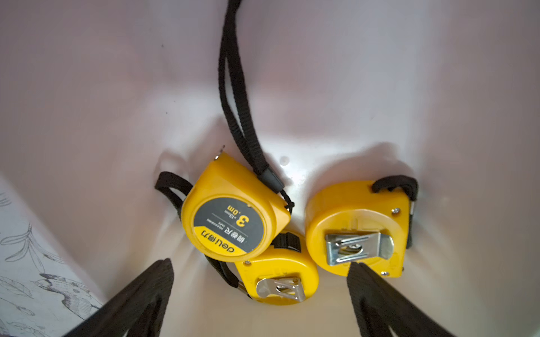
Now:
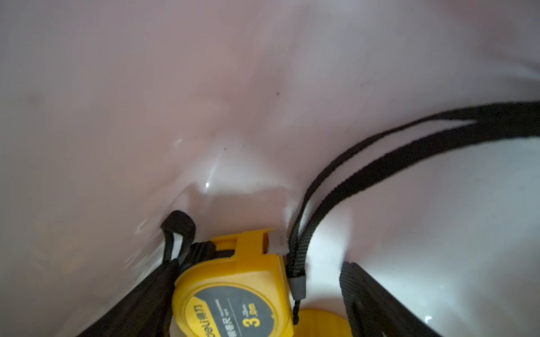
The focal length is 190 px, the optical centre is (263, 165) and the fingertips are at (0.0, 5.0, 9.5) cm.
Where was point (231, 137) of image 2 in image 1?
[162, 100]
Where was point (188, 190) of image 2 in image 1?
[165, 157]
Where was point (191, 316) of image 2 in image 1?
[207, 242]
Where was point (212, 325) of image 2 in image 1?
[224, 241]
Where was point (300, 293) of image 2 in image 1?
[276, 183]
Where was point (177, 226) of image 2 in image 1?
[168, 182]
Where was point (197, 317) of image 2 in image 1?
[210, 241]
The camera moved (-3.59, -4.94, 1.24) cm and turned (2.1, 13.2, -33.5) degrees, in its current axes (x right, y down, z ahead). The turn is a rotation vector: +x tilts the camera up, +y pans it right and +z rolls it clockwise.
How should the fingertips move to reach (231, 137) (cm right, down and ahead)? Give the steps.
In image 1: (162, 100)
Lens distortion: small
With the camera's turn undone = (162, 100) rotated by (-2.1, -13.2, 33.5) degrees = (164, 36)
Disparity in y = 36 − 137 = -101 px
Pixels from centre = 36 − 165 = -129 px
Depth = (focal length × move down − pixels from centre × move ahead) / disparity = (190 × (-4.94) − (-129) × 1.24) / (-101) = (-938.6 − (-159.96)) / (-101) = -778.64 / (-101) = 7.7 cm
Right of the camera = (x − centre x) × depth / focal length = (231 − 263) × 7.7 / 190 = -1.3 cm
Down from the camera = (y − centre y) × depth / focal length = (137 − 165) × 7.7 / 190 = -1.1 cm
From the fingertips = (right, down, depth) − fingertips = (-1.3, -1.1, 7.7) − (0.0, 5.0, 9.5) = (-1.3, -6.1, -1.8) cm
Would closing now pinch that exact spot? no
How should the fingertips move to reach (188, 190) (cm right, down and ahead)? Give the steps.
In image 1: (165, 157)
Lens distortion: small
With the camera's turn undone = (165, 157) rotated by (-2.1, -13.2, 33.5) degrees = (128, 89)
Disparity in y = 89 − 190 = -101 px
Pixels from centre = 89 − 165 = -76 px
Depth = (focal length × move down − pixels from centre × move ahead) / disparity = (190 × (-4.94) − (-76) × 1.24) / (-101) = (-938.6 − (-94.24)) / (-101) = -844.36 / (-101) = 8.4 cm
Right of the camera = (x − centre x) × depth / focal length = (188 − 263) × 8.4 / 190 = -3.3 cm
Down from the camera = (y − centre y) × depth / focal length = (190 − 165) × 8.4 / 190 = 1.1 cm
From the fingertips = (right, down, depth) − fingertips = (-3.3, 1.1, 8.4) − (0.0, 5.0, 9.5) = (-3.3, -3.9, -1.1) cm
Would closing now pinch that exact spot? no
